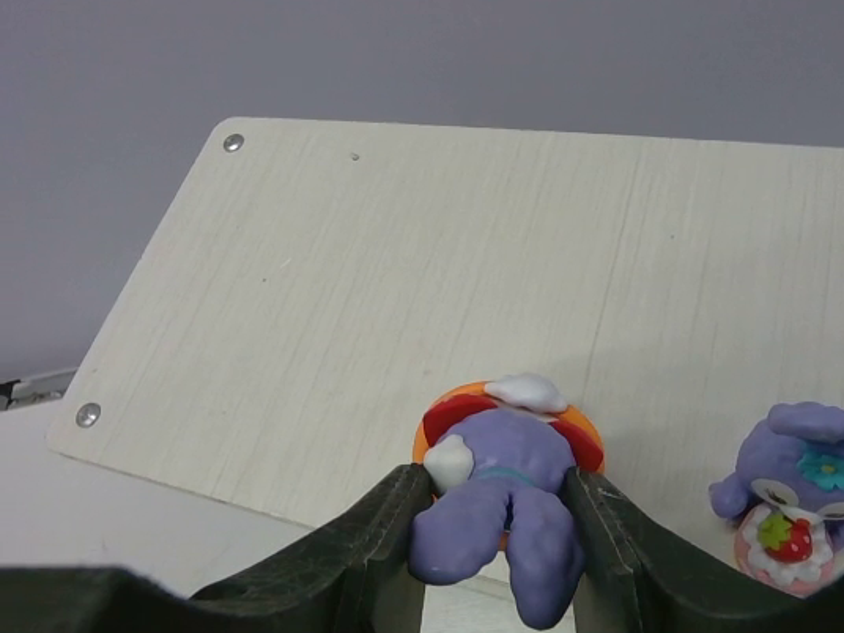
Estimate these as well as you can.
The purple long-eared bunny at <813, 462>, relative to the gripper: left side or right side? right
